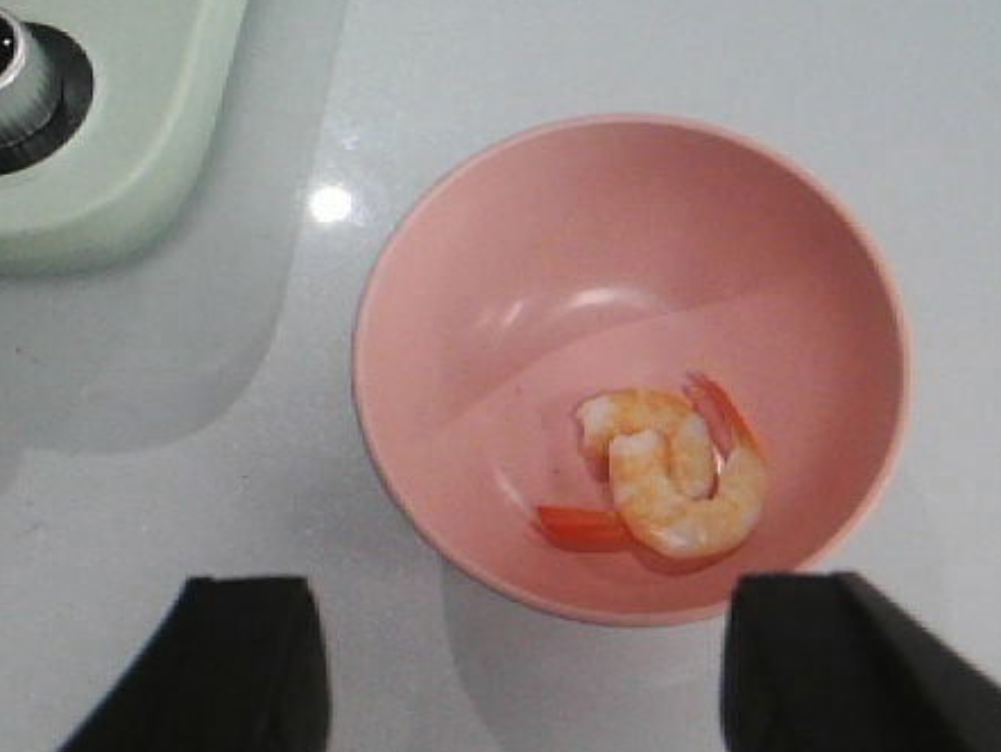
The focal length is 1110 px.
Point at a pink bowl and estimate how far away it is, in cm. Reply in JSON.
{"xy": [460, 293], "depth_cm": 30.7}
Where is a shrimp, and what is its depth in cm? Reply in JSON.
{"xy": [678, 476], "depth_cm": 29.9}
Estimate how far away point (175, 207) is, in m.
0.323
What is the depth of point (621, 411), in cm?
31.1
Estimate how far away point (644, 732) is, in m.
0.293
